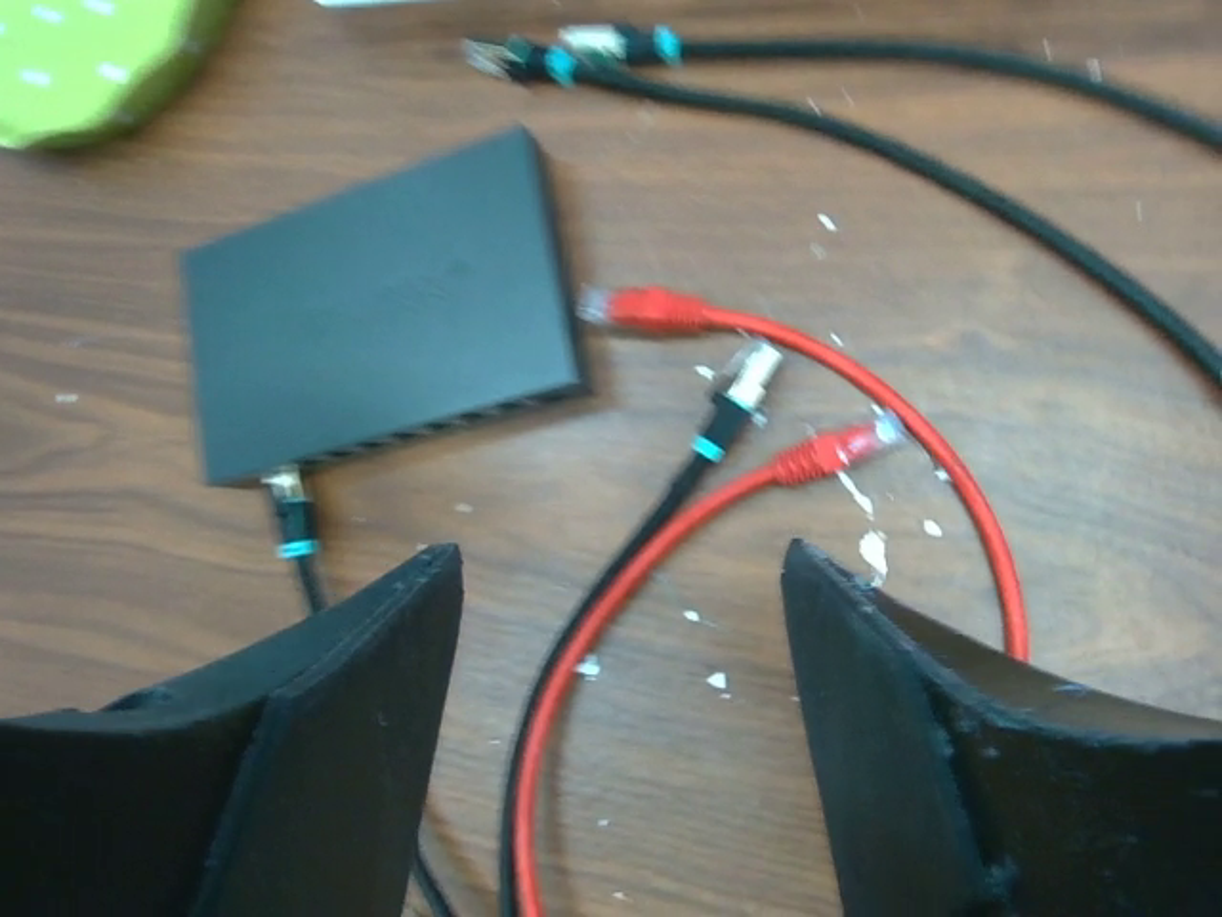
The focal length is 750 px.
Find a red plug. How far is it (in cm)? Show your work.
Position in the image: (829, 453)
Opposite edges: (774, 472), (902, 426)
Size in the image = √((902 − 774)² + (472 − 426)²) = 136 px
Real size ≈ 4.5 cm
Distance from the camera = focal length × real size ÷ size in the image = 750 × 4.5 ÷ 136 = 24.8 cm
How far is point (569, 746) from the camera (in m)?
0.270
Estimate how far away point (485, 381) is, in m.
0.266
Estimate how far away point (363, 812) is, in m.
0.095
